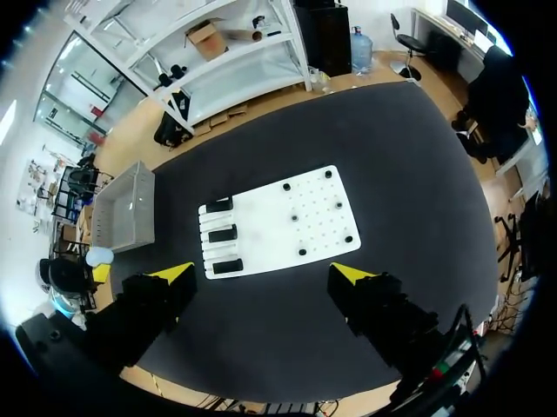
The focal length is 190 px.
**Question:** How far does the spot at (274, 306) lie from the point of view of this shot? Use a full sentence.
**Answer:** From the lens, the spot at (274, 306) is about 29.0 centimetres away.

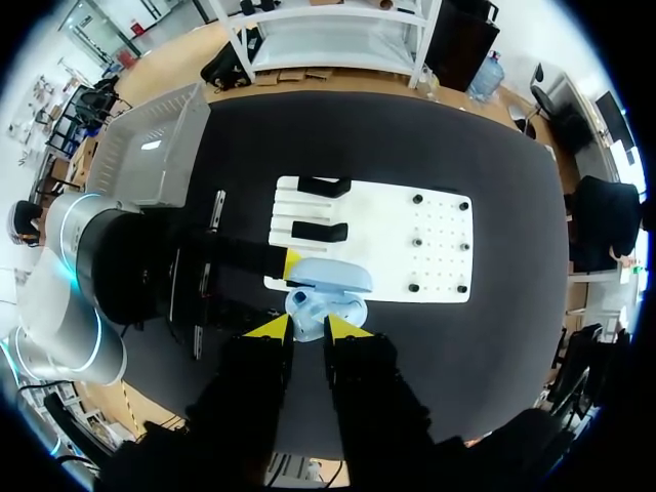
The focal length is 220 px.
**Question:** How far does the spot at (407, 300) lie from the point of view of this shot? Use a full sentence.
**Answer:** From the lens, the spot at (407, 300) is about 26.3 centimetres away.

